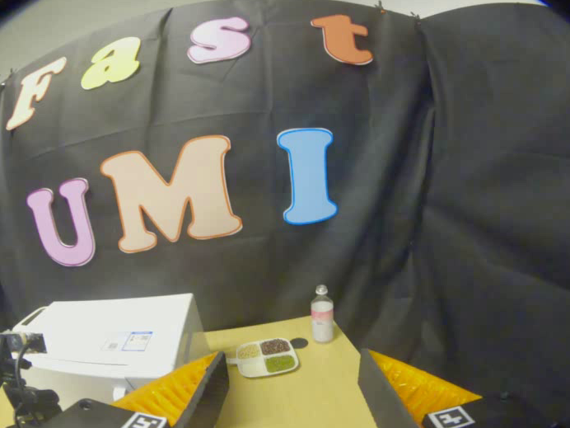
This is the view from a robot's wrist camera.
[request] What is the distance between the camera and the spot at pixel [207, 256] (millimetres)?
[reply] Approximately 716 mm
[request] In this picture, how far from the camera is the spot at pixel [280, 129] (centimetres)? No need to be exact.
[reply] Approximately 70 cm
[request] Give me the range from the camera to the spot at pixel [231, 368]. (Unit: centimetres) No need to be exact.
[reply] Approximately 57 cm
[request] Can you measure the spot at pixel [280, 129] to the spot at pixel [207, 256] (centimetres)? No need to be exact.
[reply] Approximately 45 cm
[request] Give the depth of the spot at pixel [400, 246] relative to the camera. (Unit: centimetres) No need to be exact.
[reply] Approximately 82 cm
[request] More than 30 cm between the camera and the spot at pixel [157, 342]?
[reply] Yes
